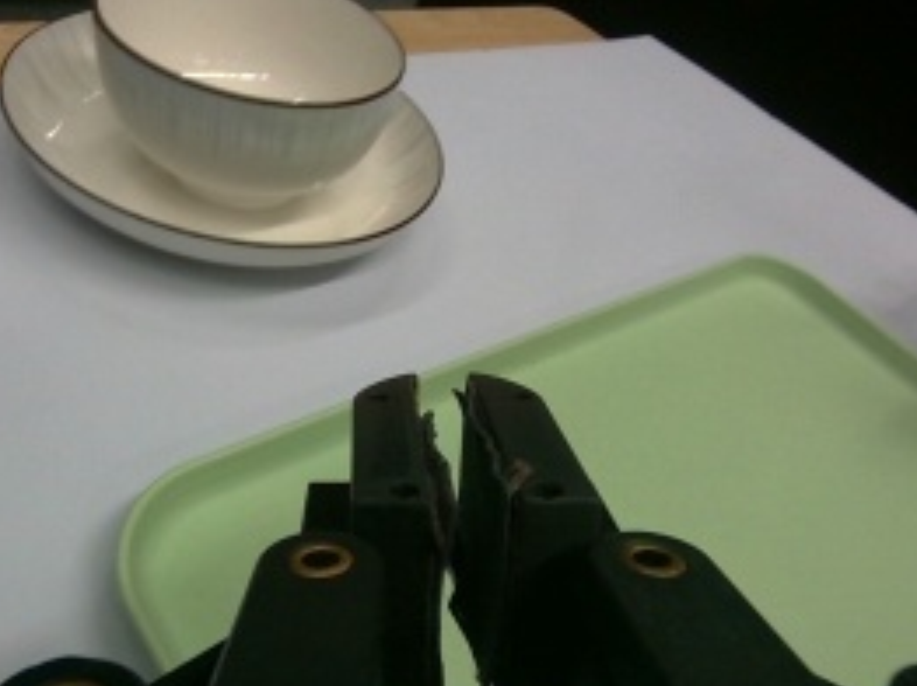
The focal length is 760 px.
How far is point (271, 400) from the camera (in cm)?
25.5
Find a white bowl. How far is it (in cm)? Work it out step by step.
Position in the image: (264, 138)
Edge pixels: (113, 103), (393, 103)
Apparent size = 393 - 113 = 280 px
Actual size ≈ 9.8 cm
Distance from the camera = focal length · actual size / apparent size = 760 · 9.8 / 280 = 26.6 cm
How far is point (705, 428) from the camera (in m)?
0.303
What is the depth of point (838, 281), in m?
0.429
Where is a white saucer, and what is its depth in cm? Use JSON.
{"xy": [337, 222], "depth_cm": 31.2}
